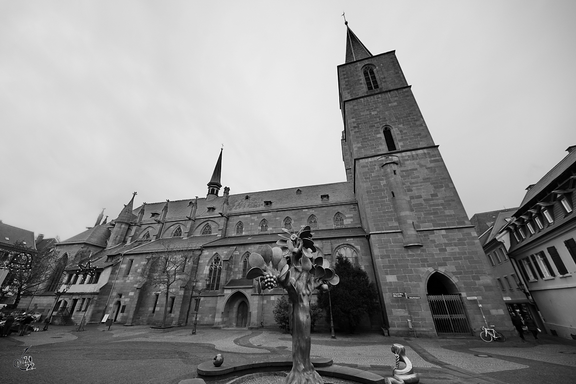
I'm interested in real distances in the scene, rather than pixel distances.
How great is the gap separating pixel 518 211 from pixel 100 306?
38.4 meters

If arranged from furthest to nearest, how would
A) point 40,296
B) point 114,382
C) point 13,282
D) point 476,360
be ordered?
point 40,296
point 13,282
point 476,360
point 114,382

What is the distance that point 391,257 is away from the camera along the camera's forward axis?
1397 centimetres

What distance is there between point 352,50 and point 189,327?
1326 inches

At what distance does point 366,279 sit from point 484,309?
20.5ft

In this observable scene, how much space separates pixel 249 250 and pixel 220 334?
25.2 ft

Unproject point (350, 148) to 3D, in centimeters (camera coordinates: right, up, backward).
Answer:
(656, 455, -2306)

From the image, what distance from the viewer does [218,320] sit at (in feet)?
60.9

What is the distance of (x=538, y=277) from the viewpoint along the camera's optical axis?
1452cm

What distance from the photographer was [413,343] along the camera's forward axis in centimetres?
1062

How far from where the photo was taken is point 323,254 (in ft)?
62.3

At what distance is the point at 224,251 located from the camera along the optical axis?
22.2 m

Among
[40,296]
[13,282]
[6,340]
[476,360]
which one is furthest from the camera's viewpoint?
[40,296]

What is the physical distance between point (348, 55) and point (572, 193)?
942 inches

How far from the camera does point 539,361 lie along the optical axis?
7359 millimetres

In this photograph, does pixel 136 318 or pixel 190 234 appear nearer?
pixel 136 318

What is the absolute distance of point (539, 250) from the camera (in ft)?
45.5

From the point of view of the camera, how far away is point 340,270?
1549 cm

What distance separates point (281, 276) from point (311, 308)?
15274mm

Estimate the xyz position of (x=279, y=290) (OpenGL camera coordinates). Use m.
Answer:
(-0.75, -8.26, -18.55)

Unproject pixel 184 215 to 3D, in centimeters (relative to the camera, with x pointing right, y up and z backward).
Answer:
(-1429, -322, -3044)

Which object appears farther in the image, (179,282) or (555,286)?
(179,282)

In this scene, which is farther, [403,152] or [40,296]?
[40,296]
